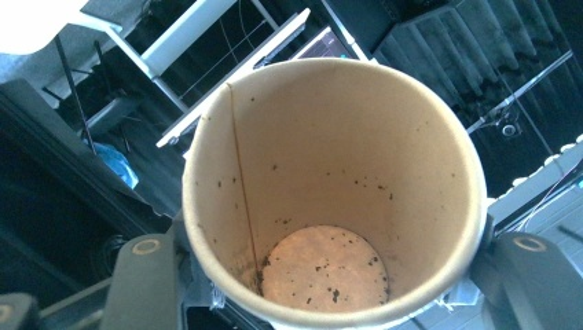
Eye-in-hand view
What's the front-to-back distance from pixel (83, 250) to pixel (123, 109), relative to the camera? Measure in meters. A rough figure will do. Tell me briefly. 0.63 metres farther.
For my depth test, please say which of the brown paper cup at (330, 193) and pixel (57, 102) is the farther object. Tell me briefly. I'd go with pixel (57, 102).
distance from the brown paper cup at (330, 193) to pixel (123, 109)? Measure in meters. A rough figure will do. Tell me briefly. Roughly 1.87 metres in a straight line.
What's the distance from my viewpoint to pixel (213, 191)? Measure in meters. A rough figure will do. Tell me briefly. Estimated at 0.09 metres.
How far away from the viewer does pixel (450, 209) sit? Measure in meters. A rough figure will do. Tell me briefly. It's roughly 0.08 metres from the lens.
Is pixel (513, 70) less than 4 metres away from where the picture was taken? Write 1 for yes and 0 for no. 1
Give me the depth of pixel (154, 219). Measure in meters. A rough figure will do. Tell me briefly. Approximately 1.23 metres.
